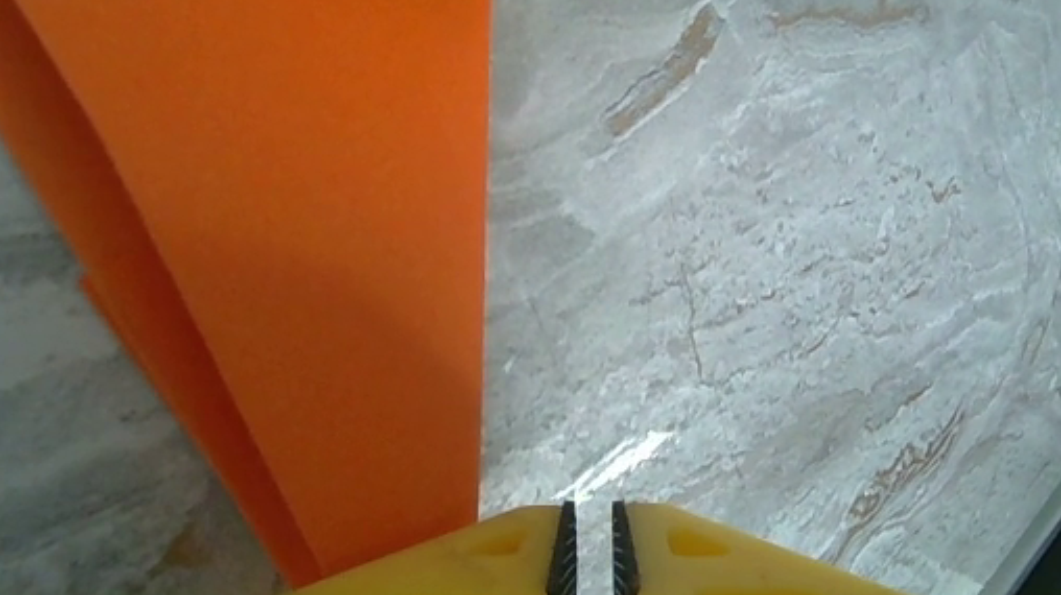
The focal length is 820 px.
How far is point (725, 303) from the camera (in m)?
0.13
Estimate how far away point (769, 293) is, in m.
0.14
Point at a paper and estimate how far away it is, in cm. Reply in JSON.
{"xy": [260, 92], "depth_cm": 7.1}
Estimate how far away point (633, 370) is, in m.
0.12
